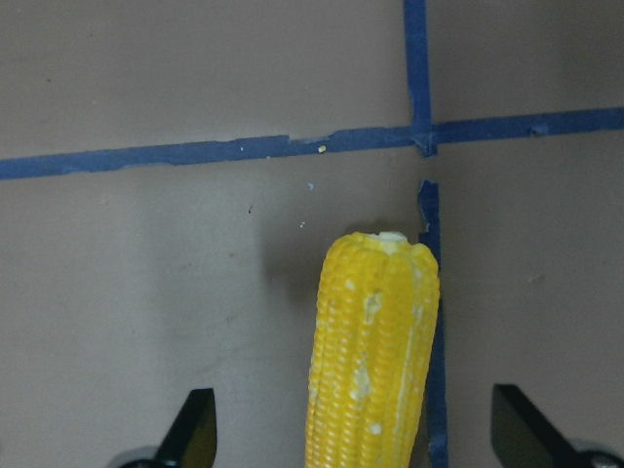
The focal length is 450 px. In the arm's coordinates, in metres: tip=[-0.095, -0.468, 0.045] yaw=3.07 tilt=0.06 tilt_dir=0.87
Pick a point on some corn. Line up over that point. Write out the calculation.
Corn: at (380, 285)
Going straight down, the gripper lands at: (348, 379)
Offset right in the picture ≈ 0.011 m
Offset up in the picture ≈ 0.038 m
Picture right, in the arm's axes = (cos(yaw), sin(yaw)) = (cos(3.07), sin(3.07)) = (-0.997, 0.072)
Picture up, in the arm's axes = (-sin(yaw), cos(yaw)) = (-0.072, -0.997)
Move = offset right * picture right + offset up * picture up = 0.011 * (-0.997, 0.072) + 0.038 * (-0.072, -0.997) = (-0.014, -0.037) m
Goal = tip + move = (-0.095, -0.468) + (-0.014, -0.037) = (-0.109, -0.505) m
Length of the move = sqrt((-0.014)^2 + (-0.037)^2) = 0.040 m
Already lined up (within 0.02 m)? 0.040 >= 0.02, so no
